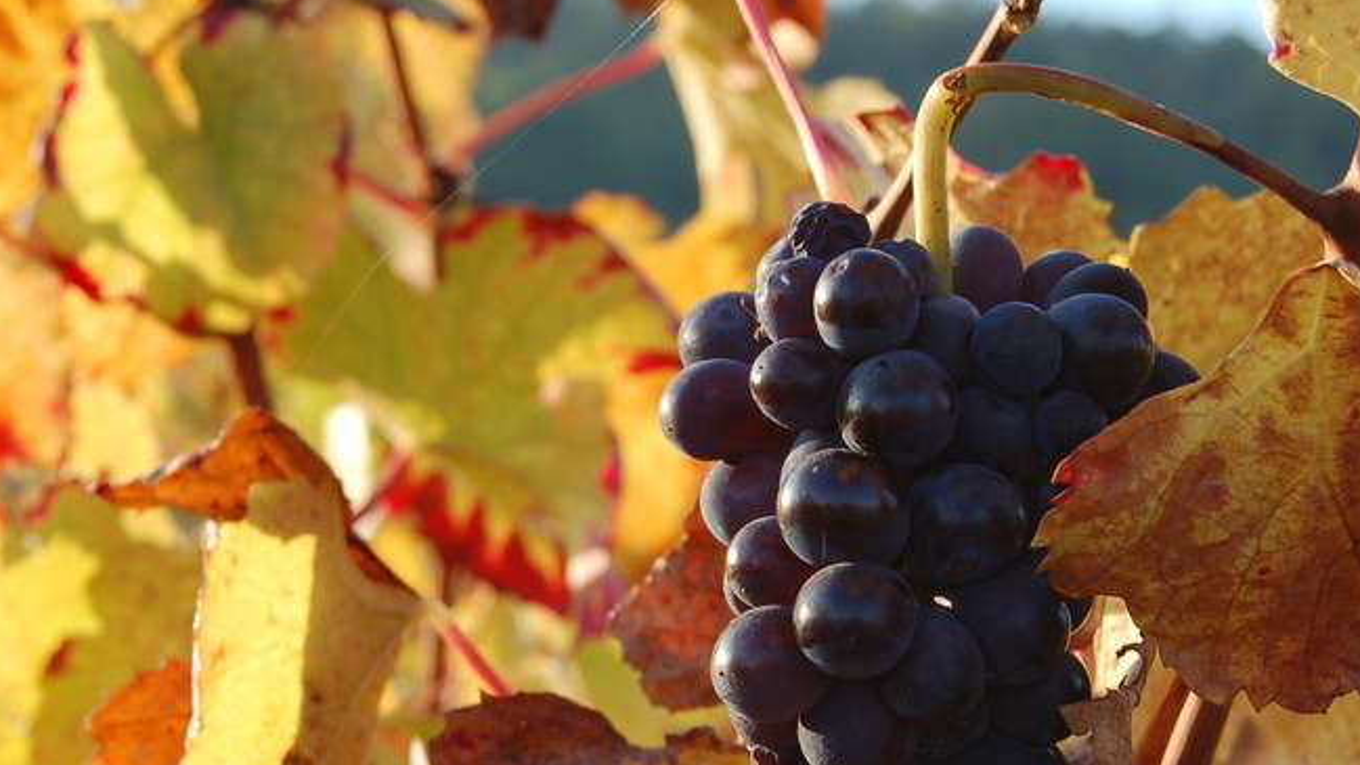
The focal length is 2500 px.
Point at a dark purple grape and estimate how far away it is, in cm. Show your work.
Location: (856, 619)
Opposite edges: (795, 627), (918, 610)
Span in pixels = √((918 − 795)² + (627 − 610)²) = 124 px
Actual span ≈ 1.4 cm
Distance = focal length × actual span / span in pixels = 2500 × 1.4 / 124 = 28.2 cm
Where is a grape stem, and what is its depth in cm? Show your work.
Location: (1094, 99)
Opposite edges: (914, 128), (1342, 200)
Span in pixels = √((1342 − 914)² + (200 − 128)²) = 434 px
Actual span ≈ 5.2 cm
Distance = focal length × actual span / span in pixels = 2500 × 5.2 / 434 = 30.0 cm
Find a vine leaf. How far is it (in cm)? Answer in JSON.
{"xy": [277, 688], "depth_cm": 38.8}
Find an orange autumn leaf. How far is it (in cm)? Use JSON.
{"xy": [1291, 512], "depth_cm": 29.8}
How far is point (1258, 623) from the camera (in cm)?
30.1
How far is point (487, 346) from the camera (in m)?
0.56
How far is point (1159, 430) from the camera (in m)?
0.29
